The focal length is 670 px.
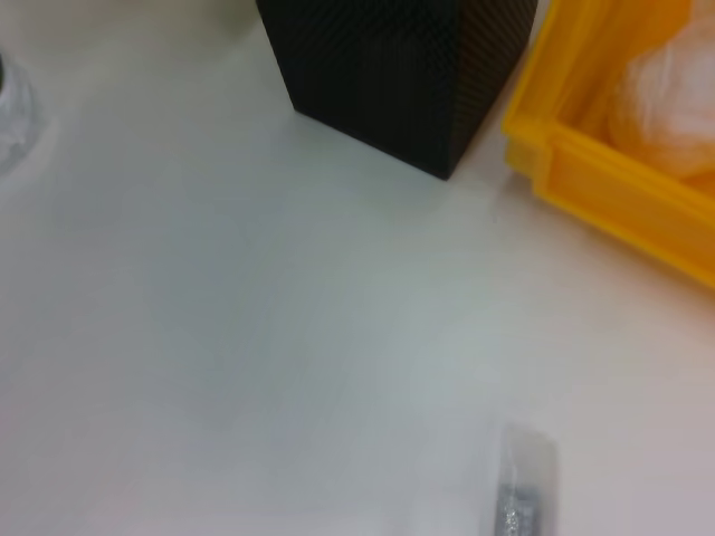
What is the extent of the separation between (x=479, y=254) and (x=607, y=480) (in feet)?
0.290

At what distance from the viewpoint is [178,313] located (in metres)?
0.256

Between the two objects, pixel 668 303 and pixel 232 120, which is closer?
pixel 668 303

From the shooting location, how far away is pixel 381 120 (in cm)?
24.2

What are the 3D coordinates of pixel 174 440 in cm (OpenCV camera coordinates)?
(-6.7, 6.1, 24.1)

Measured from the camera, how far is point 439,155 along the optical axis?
0.244 metres

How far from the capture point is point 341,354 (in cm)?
24.5

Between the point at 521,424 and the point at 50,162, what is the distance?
212 mm

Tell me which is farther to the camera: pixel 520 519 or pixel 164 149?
pixel 164 149

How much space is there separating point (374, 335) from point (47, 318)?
125 mm

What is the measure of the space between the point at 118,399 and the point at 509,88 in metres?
0.191

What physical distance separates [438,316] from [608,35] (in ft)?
0.360

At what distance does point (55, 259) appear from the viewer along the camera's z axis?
0.267 m

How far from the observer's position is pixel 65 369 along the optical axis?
25.3cm

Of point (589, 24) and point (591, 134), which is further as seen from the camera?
point (591, 134)

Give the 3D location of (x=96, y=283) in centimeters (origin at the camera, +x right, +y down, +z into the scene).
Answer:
(-10.3, 0.5, 26.2)

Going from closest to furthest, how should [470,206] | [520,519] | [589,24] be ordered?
[589,24], [520,519], [470,206]

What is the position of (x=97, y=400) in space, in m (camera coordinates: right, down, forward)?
(-0.097, 0.048, 0.248)

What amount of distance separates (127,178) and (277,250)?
0.070 metres

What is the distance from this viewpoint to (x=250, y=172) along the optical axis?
0.271m

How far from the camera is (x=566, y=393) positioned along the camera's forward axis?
0.769 ft

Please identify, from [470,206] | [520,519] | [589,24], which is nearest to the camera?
[589,24]

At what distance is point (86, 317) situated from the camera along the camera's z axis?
0.847 feet
